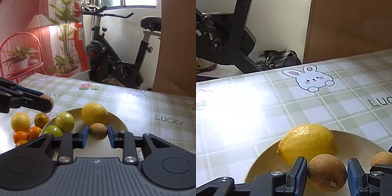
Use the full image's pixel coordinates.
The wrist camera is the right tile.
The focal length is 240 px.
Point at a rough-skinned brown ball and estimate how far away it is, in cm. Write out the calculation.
Pixel: (327, 172)
Endpoints: (327, 154), (327, 192)
Span in pixels = 192 - 154 = 38 px
True span ≈ 2.4 cm
Distance from the camera = focal length · true span / span in pixels = 240 · 2.4 / 38 = 15.2 cm
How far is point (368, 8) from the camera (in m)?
0.545
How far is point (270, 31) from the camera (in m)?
1.179
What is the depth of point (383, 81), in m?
0.460
